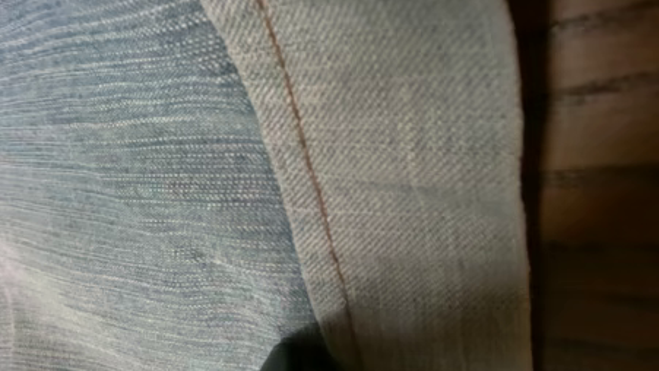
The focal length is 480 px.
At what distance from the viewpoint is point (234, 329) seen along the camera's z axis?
0.10 m

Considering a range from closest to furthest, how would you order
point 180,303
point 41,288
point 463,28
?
point 463,28 → point 180,303 → point 41,288

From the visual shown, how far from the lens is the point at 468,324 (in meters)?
0.08

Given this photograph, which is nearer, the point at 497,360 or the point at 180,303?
the point at 497,360

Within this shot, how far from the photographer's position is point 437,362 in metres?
0.08

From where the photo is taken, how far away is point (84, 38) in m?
0.09

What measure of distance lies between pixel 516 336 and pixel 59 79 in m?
0.10

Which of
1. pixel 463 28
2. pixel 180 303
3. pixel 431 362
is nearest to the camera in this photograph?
pixel 463 28

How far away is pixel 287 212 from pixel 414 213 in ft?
0.07

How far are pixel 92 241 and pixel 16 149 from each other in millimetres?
31

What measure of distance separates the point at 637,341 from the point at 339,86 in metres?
0.06

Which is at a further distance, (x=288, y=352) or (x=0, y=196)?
(x=0, y=196)

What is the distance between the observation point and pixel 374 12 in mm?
66

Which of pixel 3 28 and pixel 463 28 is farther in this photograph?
pixel 3 28

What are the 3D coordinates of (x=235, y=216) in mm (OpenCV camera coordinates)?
(-18, 6, 90)

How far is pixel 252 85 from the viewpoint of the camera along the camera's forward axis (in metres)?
0.08

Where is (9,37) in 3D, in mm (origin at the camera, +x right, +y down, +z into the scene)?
(-71, -33, 101)

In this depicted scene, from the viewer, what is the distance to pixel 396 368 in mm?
86

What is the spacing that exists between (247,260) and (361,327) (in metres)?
0.03

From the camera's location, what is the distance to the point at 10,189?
121 millimetres

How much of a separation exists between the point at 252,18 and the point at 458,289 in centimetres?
5.4

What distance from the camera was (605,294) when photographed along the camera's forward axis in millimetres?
68

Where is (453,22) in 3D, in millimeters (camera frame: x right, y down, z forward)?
(16, -21, 63)
